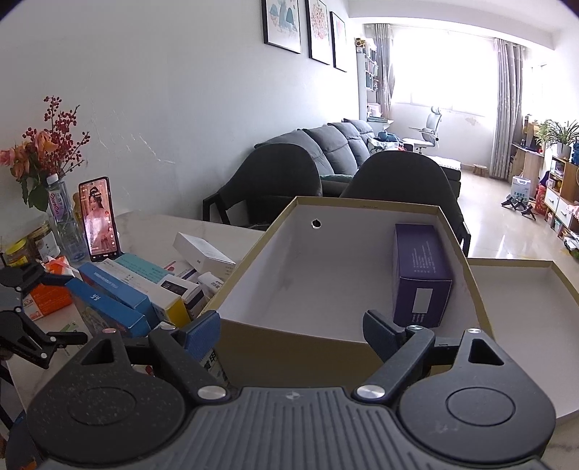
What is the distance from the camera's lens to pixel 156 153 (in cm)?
87.4

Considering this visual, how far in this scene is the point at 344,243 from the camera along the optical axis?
463 mm

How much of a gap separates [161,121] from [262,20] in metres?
0.99

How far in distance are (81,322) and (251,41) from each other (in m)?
1.53

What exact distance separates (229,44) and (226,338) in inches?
54.40

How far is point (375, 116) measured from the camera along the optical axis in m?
3.49

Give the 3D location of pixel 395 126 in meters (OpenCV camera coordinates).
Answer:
(1.722, -2.083, 3.967)

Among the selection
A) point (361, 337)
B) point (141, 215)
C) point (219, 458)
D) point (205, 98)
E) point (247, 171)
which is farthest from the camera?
point (247, 171)

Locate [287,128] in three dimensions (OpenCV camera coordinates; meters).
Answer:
(-0.032, -0.832, 1.717)

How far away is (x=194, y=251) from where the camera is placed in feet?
1.42

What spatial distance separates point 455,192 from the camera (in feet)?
8.54

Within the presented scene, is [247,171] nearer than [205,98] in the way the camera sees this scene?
No

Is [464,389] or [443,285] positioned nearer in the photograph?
[464,389]

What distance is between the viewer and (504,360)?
0.191ft

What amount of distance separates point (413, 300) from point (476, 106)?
4621 millimetres

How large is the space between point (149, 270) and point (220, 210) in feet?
2.97

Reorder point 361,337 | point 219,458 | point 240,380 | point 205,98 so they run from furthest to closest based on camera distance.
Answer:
point 205,98 → point 361,337 → point 240,380 → point 219,458

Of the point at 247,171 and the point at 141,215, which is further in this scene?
the point at 247,171

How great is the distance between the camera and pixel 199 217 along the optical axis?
1.16 metres

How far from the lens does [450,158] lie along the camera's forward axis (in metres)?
3.72

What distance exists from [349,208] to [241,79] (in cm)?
117.7

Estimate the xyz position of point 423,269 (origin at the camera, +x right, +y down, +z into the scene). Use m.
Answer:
(0.158, 0.022, 0.299)

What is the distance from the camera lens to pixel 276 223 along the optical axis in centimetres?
37.9
